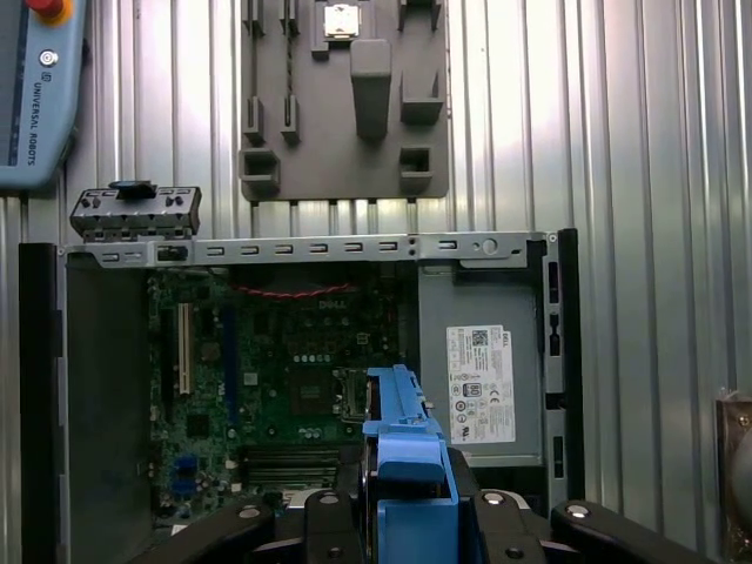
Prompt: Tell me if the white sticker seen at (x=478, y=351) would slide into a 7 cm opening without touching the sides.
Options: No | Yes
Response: Yes

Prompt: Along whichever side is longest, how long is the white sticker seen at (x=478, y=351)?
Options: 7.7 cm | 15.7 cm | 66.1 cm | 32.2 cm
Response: 7.7 cm

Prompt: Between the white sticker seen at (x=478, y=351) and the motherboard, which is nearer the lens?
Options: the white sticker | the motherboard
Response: the white sticker

